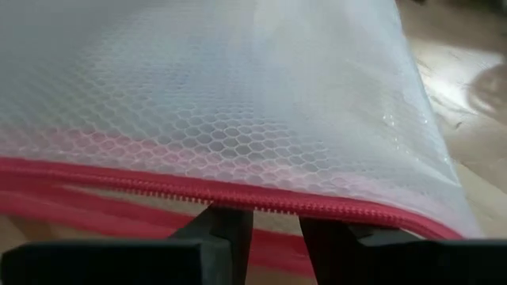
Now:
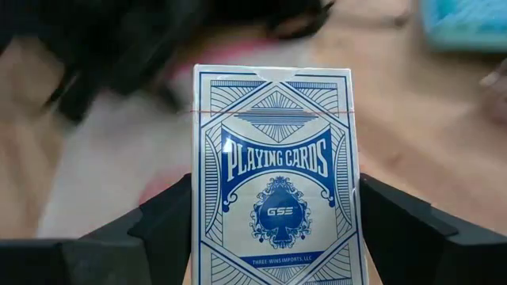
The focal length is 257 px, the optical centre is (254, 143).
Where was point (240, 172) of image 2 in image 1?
moved
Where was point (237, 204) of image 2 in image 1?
out of view
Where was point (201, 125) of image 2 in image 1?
moved
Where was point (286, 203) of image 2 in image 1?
moved
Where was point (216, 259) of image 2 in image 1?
out of view
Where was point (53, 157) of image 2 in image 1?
out of view
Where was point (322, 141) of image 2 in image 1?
out of view
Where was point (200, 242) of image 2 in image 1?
moved
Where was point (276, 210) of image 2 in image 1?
out of view
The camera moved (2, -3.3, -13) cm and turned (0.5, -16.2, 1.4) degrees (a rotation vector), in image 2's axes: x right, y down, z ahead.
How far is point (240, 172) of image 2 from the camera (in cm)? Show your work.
In image 1: it moved, so can't triangulate
Estimated depth ≈ 9.0 cm
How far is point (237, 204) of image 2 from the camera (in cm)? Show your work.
In image 1: out of view, so can't triangulate
Estimated depth ≈ 8.8 cm
